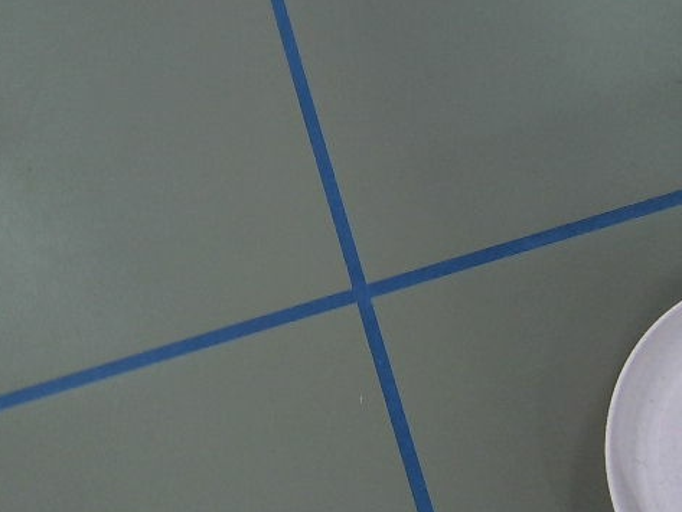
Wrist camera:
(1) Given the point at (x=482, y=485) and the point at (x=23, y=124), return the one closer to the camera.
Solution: the point at (x=482, y=485)
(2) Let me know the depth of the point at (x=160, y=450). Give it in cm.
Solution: 44.9 cm
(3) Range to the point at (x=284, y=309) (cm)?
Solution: 46.4 cm
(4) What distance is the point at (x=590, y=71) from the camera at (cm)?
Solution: 48.4 cm
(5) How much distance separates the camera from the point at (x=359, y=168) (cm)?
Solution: 48.3 cm
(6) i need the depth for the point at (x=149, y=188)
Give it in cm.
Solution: 49.5 cm
